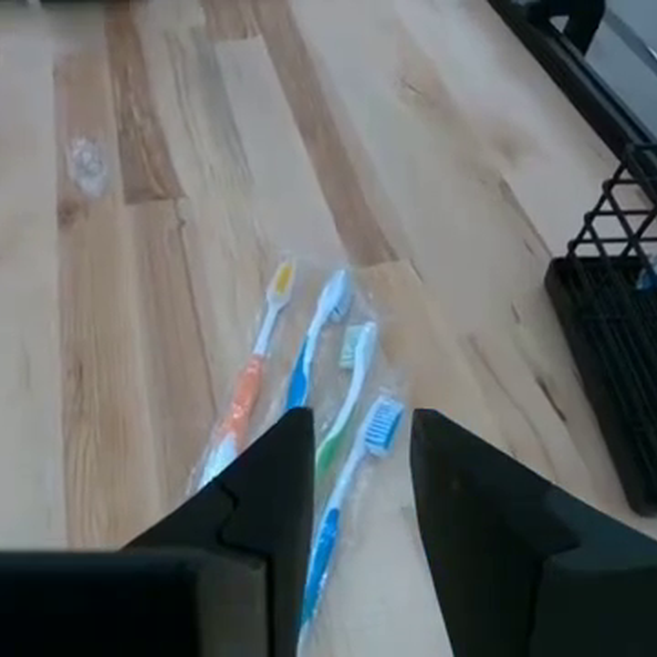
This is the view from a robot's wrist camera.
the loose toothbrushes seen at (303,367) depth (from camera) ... 32.1cm.
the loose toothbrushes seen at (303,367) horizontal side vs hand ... Left.
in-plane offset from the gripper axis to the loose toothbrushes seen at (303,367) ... 1.3cm left / 7.6cm down.
